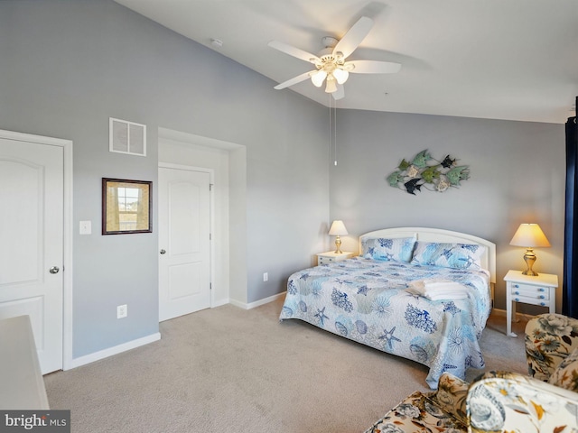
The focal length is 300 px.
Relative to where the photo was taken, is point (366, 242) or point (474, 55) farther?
point (366, 242)

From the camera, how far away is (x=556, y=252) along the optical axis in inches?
140

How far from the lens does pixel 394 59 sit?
114 inches

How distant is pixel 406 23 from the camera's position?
229 cm

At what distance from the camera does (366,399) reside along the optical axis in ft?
7.18

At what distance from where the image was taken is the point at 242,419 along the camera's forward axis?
6.50 feet

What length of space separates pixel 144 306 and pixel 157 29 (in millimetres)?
2934

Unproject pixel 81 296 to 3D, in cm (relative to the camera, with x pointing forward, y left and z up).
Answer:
(268, 187, -72)

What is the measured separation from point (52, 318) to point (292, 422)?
218 centimetres

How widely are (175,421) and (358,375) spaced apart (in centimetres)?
143

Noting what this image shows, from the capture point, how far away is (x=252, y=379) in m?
2.45

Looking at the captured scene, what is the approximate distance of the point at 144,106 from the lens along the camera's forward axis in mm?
3072

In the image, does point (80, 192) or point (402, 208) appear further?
point (402, 208)

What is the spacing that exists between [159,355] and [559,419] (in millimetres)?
2967

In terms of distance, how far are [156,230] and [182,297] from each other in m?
1.17

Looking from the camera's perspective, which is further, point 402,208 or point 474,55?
point 402,208

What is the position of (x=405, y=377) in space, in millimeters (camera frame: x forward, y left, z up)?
(2469, -963, -1337)

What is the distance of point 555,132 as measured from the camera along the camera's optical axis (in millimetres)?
3555

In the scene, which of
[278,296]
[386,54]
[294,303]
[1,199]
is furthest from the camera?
[278,296]

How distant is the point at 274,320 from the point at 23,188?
2811 millimetres

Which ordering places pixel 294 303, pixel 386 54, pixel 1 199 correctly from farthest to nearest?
pixel 294 303 > pixel 386 54 > pixel 1 199

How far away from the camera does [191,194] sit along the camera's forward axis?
404cm

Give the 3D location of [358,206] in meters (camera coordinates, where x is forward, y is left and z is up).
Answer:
(5.23, -1.23, 0.18)
